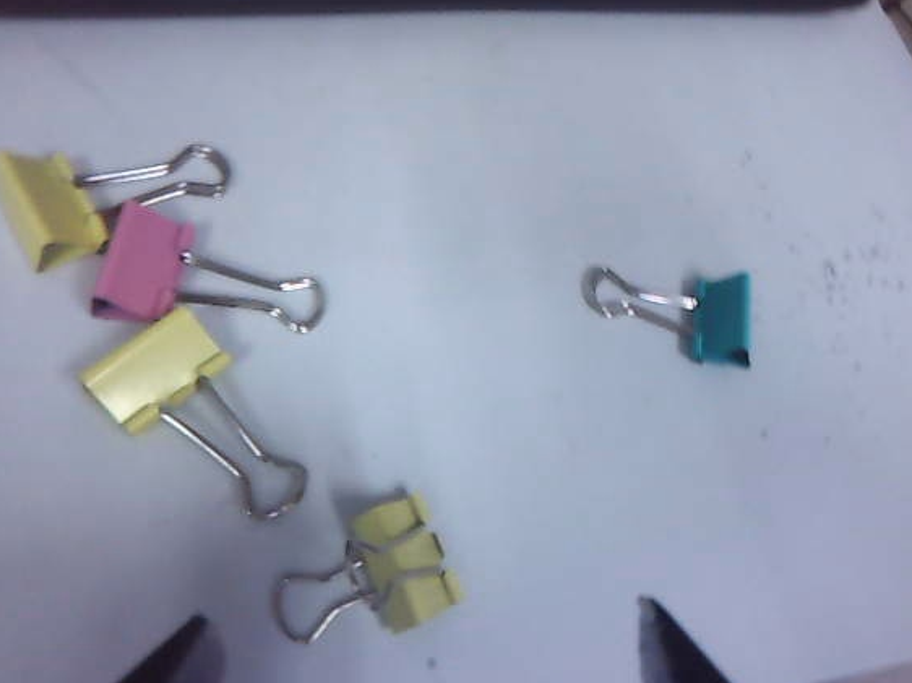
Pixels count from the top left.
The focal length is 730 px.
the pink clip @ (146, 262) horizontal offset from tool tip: 6.8 cm left
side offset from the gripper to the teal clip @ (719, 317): 7.0 cm right
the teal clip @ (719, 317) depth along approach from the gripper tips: 12.1 cm
